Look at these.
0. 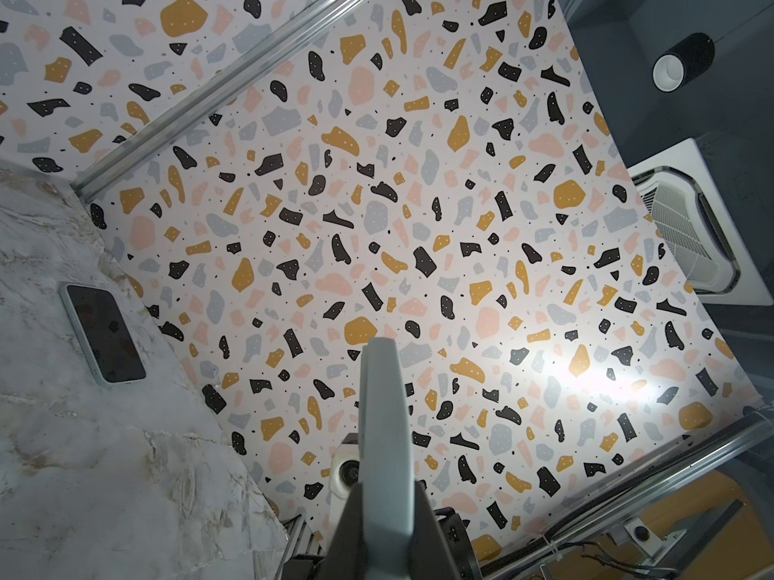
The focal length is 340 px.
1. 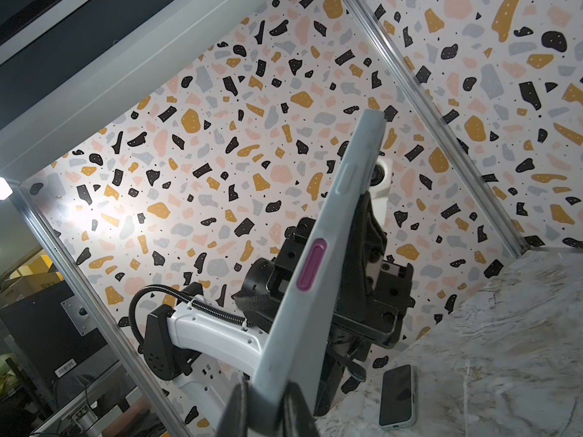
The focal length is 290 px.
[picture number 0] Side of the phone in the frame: left.
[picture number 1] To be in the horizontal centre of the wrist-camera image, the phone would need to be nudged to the left.
